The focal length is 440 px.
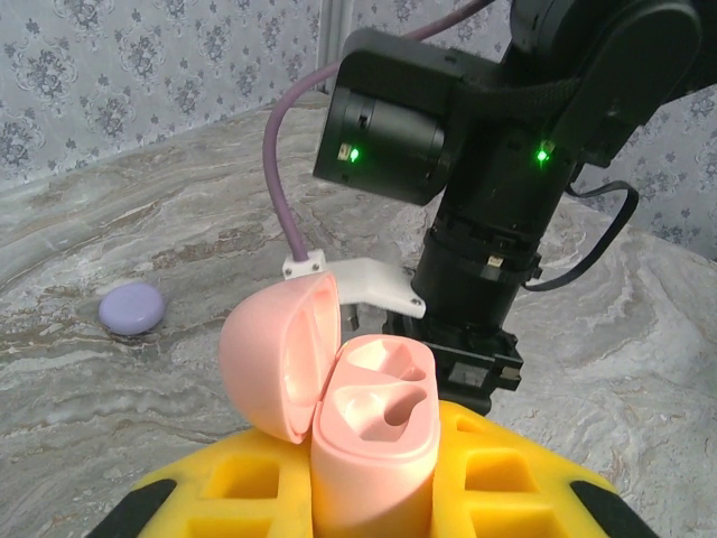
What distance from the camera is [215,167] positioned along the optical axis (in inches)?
22.01

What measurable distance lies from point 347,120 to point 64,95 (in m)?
0.471

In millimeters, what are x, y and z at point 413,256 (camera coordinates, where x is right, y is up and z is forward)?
(63, 14, 483)

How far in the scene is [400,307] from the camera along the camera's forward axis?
22.6 cm

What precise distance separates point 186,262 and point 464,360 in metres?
0.309

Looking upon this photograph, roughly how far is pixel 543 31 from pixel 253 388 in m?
0.169

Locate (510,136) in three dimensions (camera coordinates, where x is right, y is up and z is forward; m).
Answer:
(0.065, 0.056, 0.185)

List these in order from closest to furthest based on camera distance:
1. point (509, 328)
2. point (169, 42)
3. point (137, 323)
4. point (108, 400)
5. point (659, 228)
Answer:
point (108, 400) < point (137, 323) < point (509, 328) < point (169, 42) < point (659, 228)

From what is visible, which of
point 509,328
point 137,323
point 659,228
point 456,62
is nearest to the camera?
point 456,62

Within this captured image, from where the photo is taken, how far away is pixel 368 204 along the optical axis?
0.544 metres

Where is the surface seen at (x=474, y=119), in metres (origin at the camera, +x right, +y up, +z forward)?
(0.049, 0.062, 0.180)

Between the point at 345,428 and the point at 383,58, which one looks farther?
the point at 383,58

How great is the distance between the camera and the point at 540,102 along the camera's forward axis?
172 mm

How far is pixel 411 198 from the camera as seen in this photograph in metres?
0.205

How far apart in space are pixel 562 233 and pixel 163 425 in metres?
0.496

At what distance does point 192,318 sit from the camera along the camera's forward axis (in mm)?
380

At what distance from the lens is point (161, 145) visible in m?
0.581

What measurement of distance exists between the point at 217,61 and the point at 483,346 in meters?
0.608

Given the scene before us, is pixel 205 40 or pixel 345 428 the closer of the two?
pixel 345 428

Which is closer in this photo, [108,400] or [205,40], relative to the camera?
[108,400]

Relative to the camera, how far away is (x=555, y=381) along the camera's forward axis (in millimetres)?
377

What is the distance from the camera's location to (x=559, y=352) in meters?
0.403

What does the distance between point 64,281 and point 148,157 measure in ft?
0.742
